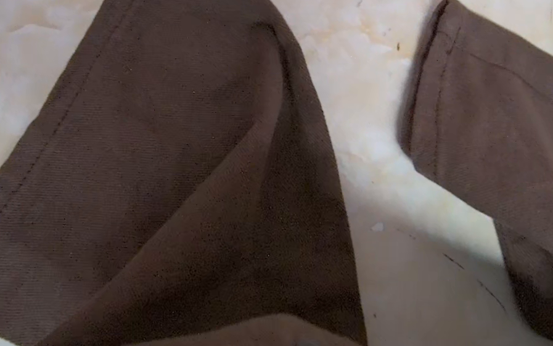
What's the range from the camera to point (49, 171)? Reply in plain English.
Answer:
Seen from the camera, point (49, 171) lies at a depth of 22.0 cm.
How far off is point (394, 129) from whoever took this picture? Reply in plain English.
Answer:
The image puts point (394, 129) at a depth of 24.1 cm.
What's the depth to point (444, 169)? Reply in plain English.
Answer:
The depth at point (444, 169) is 23.9 cm.
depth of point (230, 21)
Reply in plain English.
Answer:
The distance from the camera to point (230, 21) comes out to 23.5 cm.
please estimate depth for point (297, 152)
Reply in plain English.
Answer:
In this image, the depth of point (297, 152) is roughly 23.3 cm.
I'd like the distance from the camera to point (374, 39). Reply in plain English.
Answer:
Point (374, 39) is at a depth of 24.4 cm.
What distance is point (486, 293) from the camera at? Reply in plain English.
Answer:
From the lens, point (486, 293) is about 24.0 cm away.
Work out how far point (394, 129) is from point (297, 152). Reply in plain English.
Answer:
The vector from point (394, 129) to point (297, 152) has a length of 5.9 cm.
